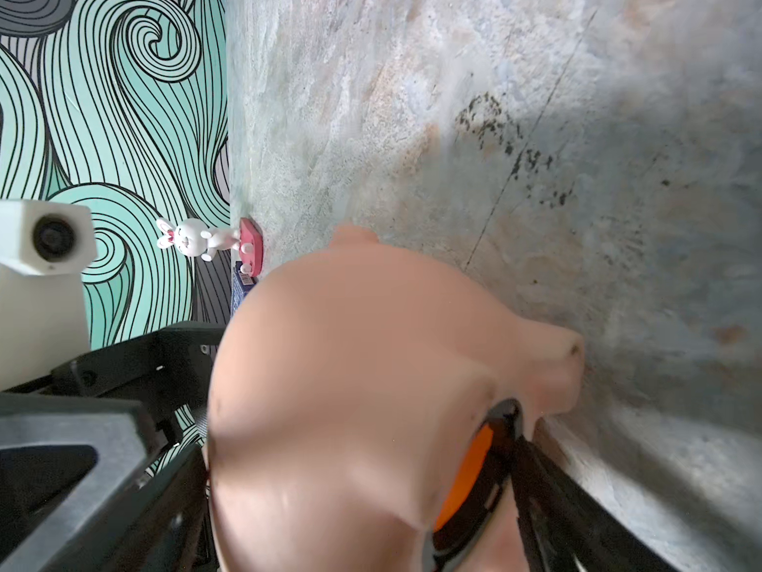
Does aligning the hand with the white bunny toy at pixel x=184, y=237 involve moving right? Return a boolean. False
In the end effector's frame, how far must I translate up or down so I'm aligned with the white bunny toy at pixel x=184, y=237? 5.3 centimetres down
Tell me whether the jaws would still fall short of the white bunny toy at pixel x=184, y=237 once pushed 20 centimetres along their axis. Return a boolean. True
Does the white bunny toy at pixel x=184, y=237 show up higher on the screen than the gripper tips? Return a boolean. True
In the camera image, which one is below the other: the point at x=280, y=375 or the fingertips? The fingertips
